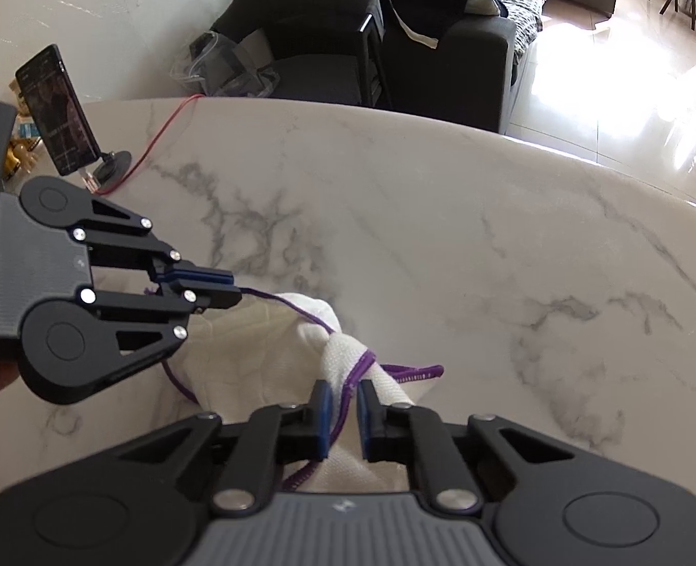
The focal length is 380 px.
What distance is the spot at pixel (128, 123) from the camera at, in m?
0.490 m.
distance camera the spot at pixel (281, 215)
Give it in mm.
332 mm.
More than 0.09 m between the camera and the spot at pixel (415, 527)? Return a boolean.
False
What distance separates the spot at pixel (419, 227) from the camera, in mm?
300 mm.
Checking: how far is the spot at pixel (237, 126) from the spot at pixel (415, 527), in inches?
17.8 in.
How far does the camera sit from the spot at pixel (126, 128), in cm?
48.3 cm.
